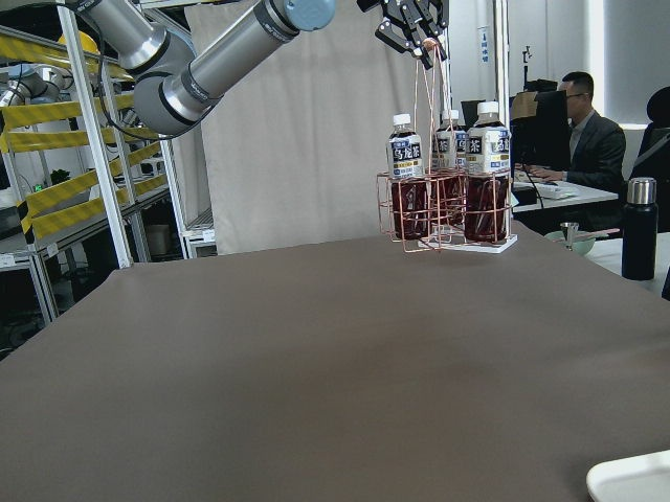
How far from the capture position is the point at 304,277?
1179 mm

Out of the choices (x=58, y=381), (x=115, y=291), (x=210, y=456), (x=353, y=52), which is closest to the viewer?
(x=210, y=456)

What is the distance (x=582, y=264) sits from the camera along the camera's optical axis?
104.4 centimetres

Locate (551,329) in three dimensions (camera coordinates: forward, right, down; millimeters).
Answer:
(773, 343, 129)

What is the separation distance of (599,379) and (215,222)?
1.747 metres

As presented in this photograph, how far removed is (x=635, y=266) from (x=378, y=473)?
97.9 centimetres

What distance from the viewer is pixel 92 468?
57.0 cm

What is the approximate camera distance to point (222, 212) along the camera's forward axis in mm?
2102

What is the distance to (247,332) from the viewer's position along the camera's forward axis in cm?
90.5

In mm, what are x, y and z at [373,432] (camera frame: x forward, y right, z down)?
(576, 44, 218)

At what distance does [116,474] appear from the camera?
21.85 inches

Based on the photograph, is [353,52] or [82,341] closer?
[82,341]

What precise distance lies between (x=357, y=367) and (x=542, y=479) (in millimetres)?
310

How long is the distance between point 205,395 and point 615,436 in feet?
1.715

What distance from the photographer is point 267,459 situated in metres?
0.552

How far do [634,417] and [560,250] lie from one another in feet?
2.186

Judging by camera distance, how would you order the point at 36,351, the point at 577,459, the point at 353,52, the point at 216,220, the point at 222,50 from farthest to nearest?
the point at 216,220 > the point at 353,52 > the point at 36,351 > the point at 222,50 > the point at 577,459

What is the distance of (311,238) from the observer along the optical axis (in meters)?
2.106

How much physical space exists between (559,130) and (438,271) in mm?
1337

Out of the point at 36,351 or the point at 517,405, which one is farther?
the point at 36,351

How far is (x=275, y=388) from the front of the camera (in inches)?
27.53

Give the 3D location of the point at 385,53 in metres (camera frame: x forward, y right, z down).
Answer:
(1.939, 0.198, -0.785)

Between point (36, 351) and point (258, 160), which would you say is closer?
point (36, 351)
